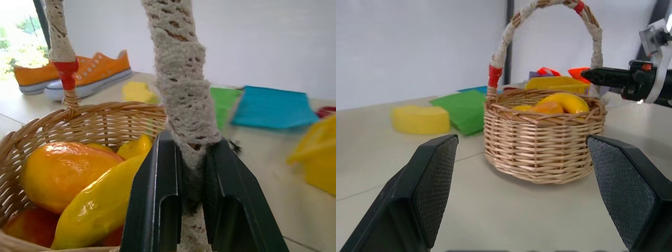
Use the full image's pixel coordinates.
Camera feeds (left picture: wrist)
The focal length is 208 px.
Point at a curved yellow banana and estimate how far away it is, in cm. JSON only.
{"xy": [100, 205], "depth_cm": 14.8}
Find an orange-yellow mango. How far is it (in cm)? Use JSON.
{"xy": [63, 174], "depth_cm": 18.9}
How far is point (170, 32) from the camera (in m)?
0.068
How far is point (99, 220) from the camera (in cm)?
14.6
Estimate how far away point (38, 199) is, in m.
0.191
